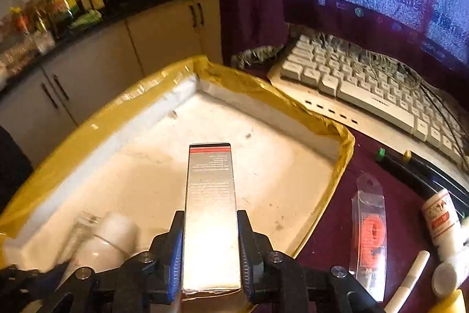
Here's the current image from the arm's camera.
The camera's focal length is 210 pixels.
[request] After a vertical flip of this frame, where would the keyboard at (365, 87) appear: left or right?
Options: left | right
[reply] right
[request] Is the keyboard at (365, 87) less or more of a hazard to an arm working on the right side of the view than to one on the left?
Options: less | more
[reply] more
